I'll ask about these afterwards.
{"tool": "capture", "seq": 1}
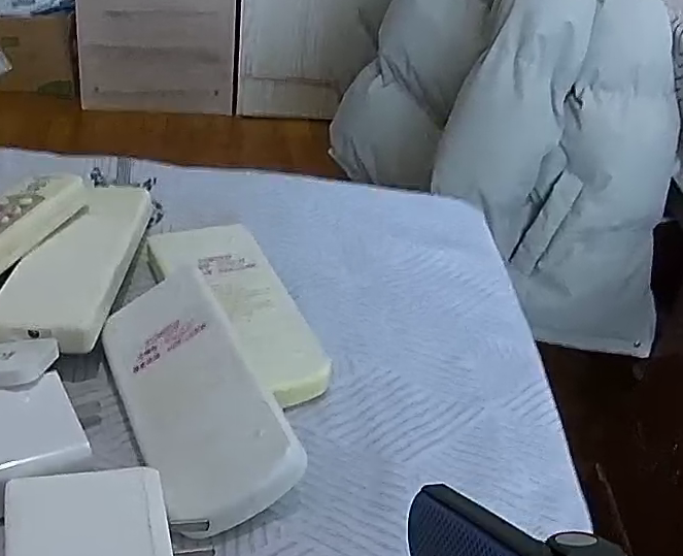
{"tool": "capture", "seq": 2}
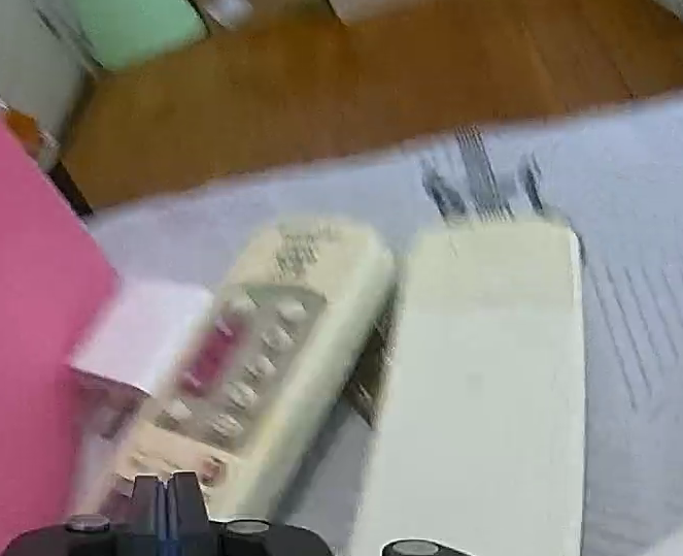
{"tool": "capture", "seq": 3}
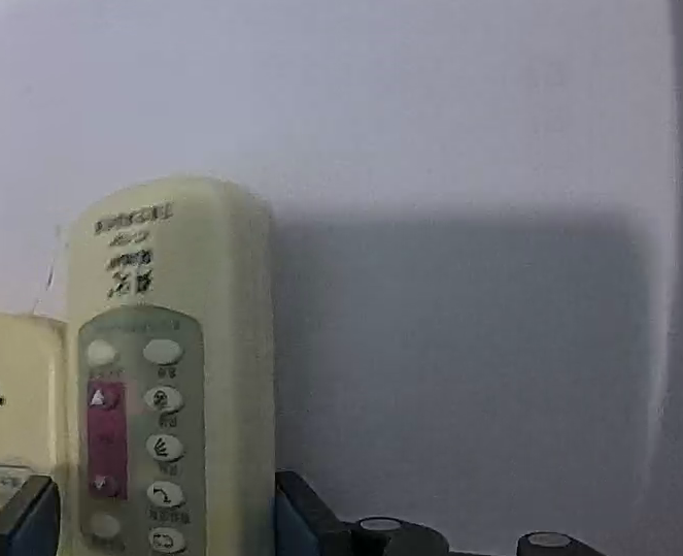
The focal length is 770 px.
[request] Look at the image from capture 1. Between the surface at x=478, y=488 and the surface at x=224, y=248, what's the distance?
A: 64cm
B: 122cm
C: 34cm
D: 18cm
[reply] D
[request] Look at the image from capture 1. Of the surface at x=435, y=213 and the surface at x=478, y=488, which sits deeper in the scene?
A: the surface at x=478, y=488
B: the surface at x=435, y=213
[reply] B
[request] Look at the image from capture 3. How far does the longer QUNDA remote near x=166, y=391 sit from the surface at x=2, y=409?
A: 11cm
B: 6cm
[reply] B
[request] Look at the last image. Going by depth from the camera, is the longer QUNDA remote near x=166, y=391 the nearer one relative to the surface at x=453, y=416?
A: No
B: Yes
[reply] B
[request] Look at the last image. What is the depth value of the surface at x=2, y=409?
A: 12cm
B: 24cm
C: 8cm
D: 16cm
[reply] D
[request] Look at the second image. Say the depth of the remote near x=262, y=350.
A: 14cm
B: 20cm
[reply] B
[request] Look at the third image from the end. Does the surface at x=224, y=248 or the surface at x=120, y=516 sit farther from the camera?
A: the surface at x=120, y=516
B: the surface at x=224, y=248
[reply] B
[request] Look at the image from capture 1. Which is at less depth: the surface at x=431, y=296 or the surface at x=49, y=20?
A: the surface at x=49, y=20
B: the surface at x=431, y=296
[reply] B
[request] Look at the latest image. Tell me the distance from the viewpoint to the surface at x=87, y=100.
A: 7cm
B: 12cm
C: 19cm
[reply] C
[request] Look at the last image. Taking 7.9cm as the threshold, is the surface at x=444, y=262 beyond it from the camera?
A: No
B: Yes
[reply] B
